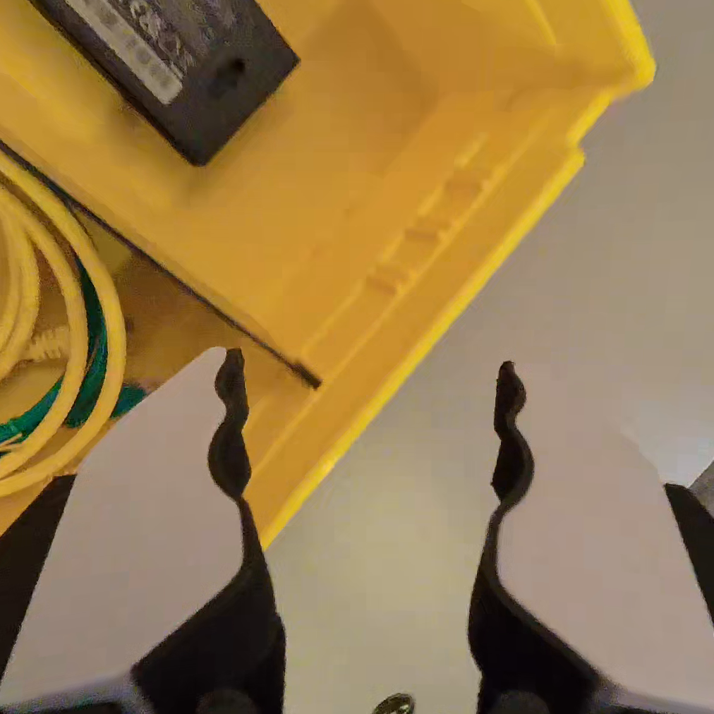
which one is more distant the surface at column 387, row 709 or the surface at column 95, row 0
The surface at column 387, row 709, it's more distant.
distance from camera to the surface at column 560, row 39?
Looks like 19.0cm.
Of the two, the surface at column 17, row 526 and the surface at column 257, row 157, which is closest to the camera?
The surface at column 17, row 526, by the look of it.
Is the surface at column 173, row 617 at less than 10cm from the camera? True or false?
true
